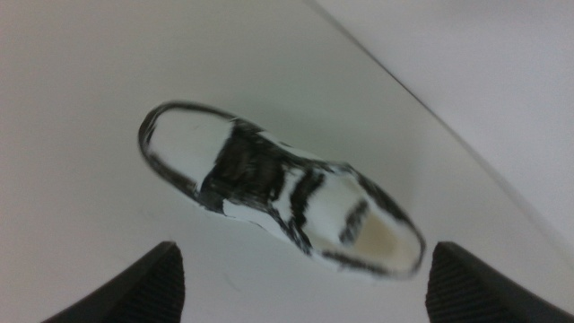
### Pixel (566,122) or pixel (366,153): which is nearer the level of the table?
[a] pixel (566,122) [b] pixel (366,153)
[b] pixel (366,153)

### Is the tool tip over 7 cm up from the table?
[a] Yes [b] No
[a] Yes

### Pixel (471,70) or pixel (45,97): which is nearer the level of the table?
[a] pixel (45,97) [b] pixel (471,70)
[a] pixel (45,97)

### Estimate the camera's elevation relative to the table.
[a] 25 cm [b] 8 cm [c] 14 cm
[a] 25 cm

